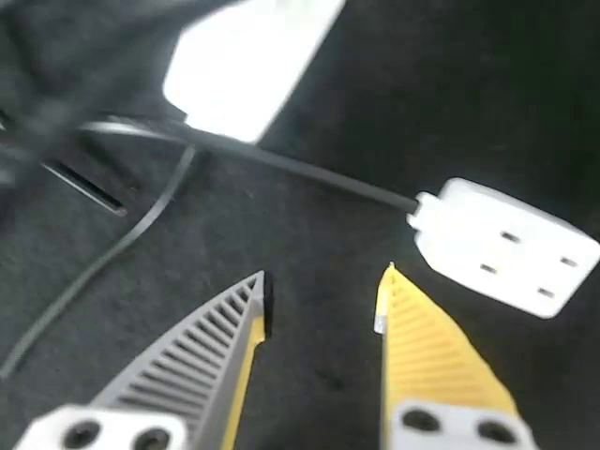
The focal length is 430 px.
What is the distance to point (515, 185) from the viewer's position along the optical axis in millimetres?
144

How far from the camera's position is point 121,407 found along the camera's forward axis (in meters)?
0.078

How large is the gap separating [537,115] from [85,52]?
140 mm

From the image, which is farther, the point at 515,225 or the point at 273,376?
the point at 273,376

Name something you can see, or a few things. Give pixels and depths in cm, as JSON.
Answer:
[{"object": "outlet socket", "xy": [506, 247], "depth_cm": 12.6}]

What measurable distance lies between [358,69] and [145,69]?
0.211ft

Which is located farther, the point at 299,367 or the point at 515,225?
the point at 299,367

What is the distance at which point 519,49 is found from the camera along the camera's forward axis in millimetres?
128

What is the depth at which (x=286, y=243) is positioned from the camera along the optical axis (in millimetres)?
152

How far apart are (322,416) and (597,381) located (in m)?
0.117

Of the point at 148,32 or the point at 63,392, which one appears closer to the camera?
the point at 148,32

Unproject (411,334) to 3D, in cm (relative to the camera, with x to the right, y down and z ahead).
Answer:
(2.8, 2.7, 10.1)

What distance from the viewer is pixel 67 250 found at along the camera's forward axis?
0.153m

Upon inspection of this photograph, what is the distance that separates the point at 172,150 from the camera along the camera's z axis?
0.139m

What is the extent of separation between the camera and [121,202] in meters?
0.146

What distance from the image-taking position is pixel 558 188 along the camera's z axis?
0.476 feet

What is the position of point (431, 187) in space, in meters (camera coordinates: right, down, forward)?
(0.048, -0.011, 0.144)

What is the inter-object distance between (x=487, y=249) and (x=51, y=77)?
141 millimetres
